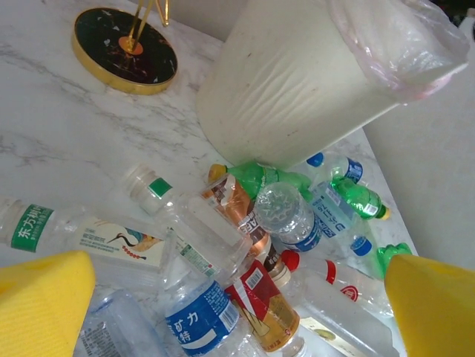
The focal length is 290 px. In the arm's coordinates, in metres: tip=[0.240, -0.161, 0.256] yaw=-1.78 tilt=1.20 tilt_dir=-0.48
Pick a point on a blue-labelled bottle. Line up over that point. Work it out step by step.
Blue-labelled bottle: at (197, 320)
Spot straight below the gripper: (102, 328)
Gap right in the picture ~ 0.079 m
Gap up in the picture ~ 0.012 m
Picture right, in the arm's axes = (cos(yaw), sin(yaw)) = (cos(-1.78), sin(-1.78)) = (-0.208, -0.978)
Picture up, in the arm's axes = (-sin(yaw), cos(yaw)) = (0.978, -0.208)
Move = gap right * picture right + gap up * picture up = 0.079 * (-0.208, -0.978) + 0.012 * (0.978, -0.208) = (-0.005, -0.080) m
New position = tip + move = (0.240, -0.161) + (-0.005, -0.080) = (0.235, -0.241) m
Distance to move = sqrt((-0.005)**2 + (-0.080)**2) = 0.080 m
Lined up already (within 0.02 m)? 0.080 >= 0.02, so no
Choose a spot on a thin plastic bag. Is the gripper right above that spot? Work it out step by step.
Thin plastic bag: at (401, 44)
Spot straight below the gripper: (102, 328)
Gap right in the picture ~ 0.148 m
Gap up in the picture ~ 0.217 m
Picture right, in the arm's axes = (cos(yaw), sin(yaw)) = (cos(-1.78), sin(-1.78)) = (-0.208, -0.978)
Picture up, in the arm's axes = (-sin(yaw), cos(yaw)) = (0.978, -0.208)
Move = gap right * picture right + gap up * picture up = 0.148 * (-0.208, -0.978) + 0.217 * (0.978, -0.208) = (0.181, -0.190) m
New position = tip + move = (0.240, -0.161) + (0.181, -0.190) = (0.421, -0.351) m
Distance to move = sqrt(0.181**2 + (-0.190)**2) = 0.262 m
Lined up (within 0.02 m)? 0.262 >= 0.02, so no
